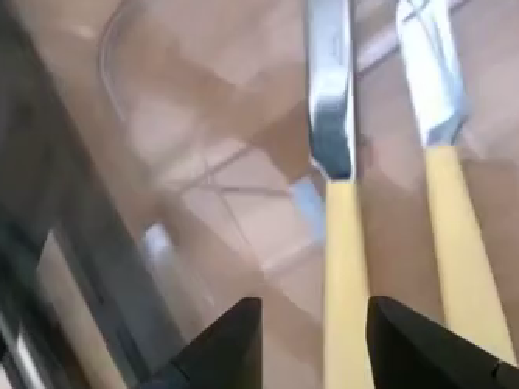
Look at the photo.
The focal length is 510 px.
Q: Is the yellow-handled knife at (341, 283) to the gripper's left or to its right?
A: right
Q: How much more forward travel do the fingers need to be level with the yellow-handled knife at (341, 283) in millimetres? No need to be exact. Say it as you would aloud.
A: sixty-nine millimetres
